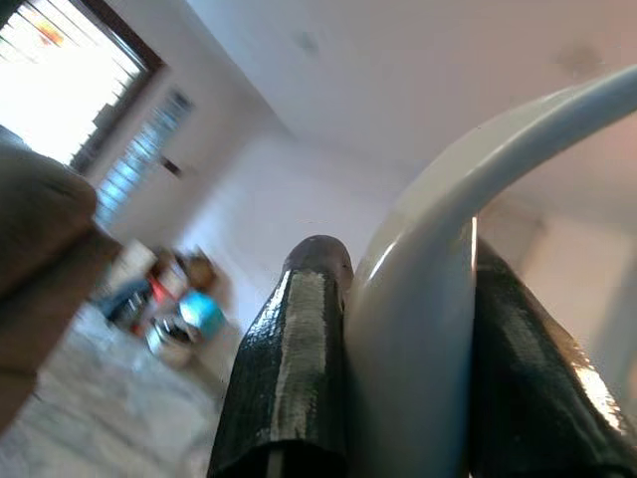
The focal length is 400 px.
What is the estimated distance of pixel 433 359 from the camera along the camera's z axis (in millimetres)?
58

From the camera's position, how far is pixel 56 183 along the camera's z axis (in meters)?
0.860

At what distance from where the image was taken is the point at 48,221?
842 mm

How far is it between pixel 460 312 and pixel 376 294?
0.013 m

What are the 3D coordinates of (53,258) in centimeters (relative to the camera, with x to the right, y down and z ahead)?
(-55.6, 5.4, 85.4)

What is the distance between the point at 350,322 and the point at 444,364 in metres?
0.015

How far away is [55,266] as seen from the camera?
855 mm

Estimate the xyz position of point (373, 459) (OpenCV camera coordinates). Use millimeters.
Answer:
(9, 34, 60)

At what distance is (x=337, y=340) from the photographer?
61 mm

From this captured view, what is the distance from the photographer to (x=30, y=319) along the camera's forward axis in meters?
0.842

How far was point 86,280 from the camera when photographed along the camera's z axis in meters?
0.927

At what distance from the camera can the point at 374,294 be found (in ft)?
0.191

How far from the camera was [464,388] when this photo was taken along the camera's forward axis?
0.060m

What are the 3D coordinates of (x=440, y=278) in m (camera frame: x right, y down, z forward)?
(0.018, 0.006, 0.057)

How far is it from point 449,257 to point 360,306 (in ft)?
0.048

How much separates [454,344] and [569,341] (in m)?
0.016
